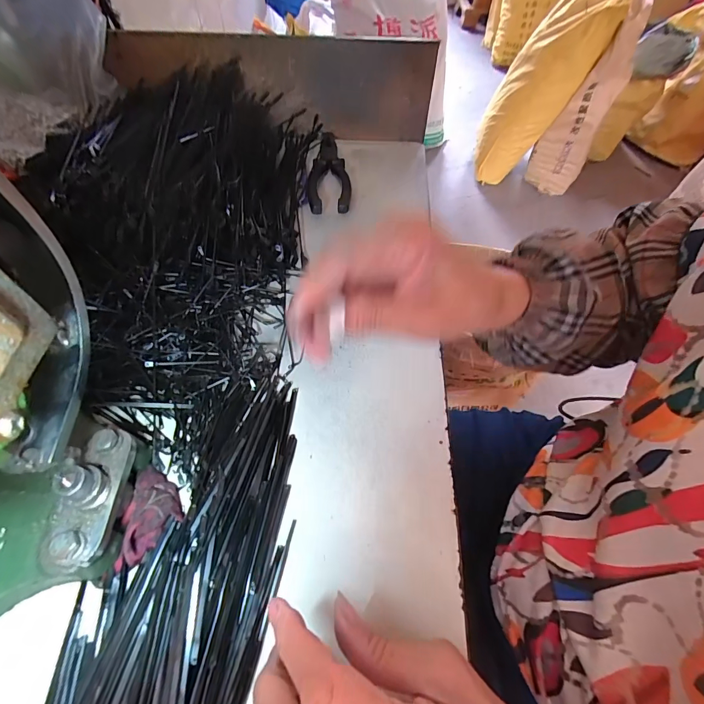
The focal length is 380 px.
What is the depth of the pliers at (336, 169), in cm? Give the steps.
Edges: (322, 135), (321, 213)
Real span across the view ≈ 9.7 cm
Span in pixels = √((322 − 321)² + (213 − 135)²) = 78 px
Distance from the camera = focal length × real span ÷ span in pixels = 380 × 9.7 ÷ 78 = 47.3 cm
